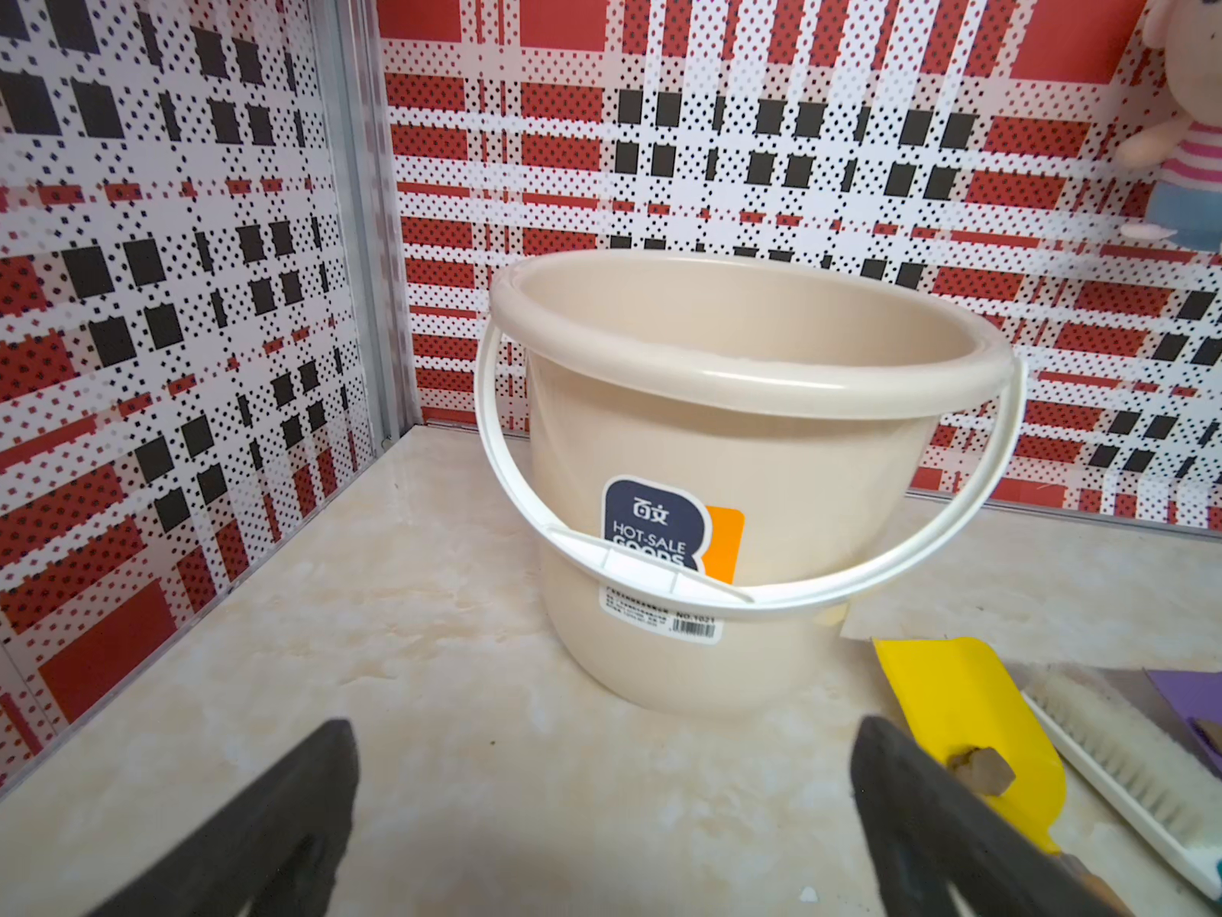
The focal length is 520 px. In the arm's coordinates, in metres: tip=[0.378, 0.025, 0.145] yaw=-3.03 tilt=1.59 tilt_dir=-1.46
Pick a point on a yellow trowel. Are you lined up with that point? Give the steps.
Yellow trowel: at (971, 714)
Spot straight below the gripper: below the picture
Gap right in the picture ≈ 0.197 m
Gap up in the picture ≈ 0.118 m
Picture right, in the arm's axes = (cos(yaw), sin(yaw)) = (cos(-3.03), sin(-3.03)) = (-0.994, -0.111)
Picture up, in the arm's axes = (-sin(yaw), cos(yaw)) = (0.111, -0.994)
Move = gap right × picture right + gap up × picture up = 0.197 × (-0.994, -0.111) + 0.118 × (0.111, -0.994) = (-0.183, -0.139) m
New position = tip + move = (0.378, 0.025) + (-0.183, -0.139) = (0.195, -0.114) m
Length of the move = √((-0.183)² + (-0.139)²) = 0.230 m
Lined up (within 0.02 m)? 0.230 ≥ 0.02, so no
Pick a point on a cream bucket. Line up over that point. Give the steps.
Cream bucket: at (734, 477)
Spot straight below the gripper: below the picture
Gap right in the picture ≈ 0.043 m
Gap up in the picture ≈ 0.085 m
Picture right, in the arm's axes = (cos(yaw), sin(yaw)) = (cos(-3.03), sin(-3.03)) = (-0.994, -0.111)
Picture up, in the arm's axes = (-sin(yaw), cos(yaw)) = (0.111, -0.994)
Move = gap right × picture right + gap up × picture up = 0.043 × (-0.994, -0.111) + 0.085 × (0.111, -0.994) = (-0.033, -0.089) m
New position = tip + move = (0.378, 0.025) + (-0.033, -0.089) = (0.345, -0.064) m
Length of the move = √((-0.033)² + (-0.089)²) = 0.095 m
Lined up already (within 0.02 m)? 0.095 ≥ 0.02, so no
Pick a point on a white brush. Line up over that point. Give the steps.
White brush: at (1131, 762)
Spot straight below the gripper: below the picture
Gap right in the picture ≈ 0.254 m
Gap up in the picture ≈ 0.091 m
Picture right, in the arm's axes = (cos(yaw), sin(yaw)) = (cos(-3.03), sin(-3.03)) = (-0.994, -0.111)
Picture up, in the arm's axes = (-sin(yaw), cos(yaw)) = (0.111, -0.994)
Move = gap right × picture right + gap up × picture up = 0.254 × (-0.994, -0.111) + 0.091 × (0.111, -0.994) = (-0.242, -0.119) m
New position = tip + move = (0.378, 0.025) + (-0.242, -0.119) = (0.136, -0.094) m
Length of the move = √((-0.242)² + (-0.119)²) = 0.270 m
Lined up already (within 0.02 m)? 0.270 ≥ 0.02, so no
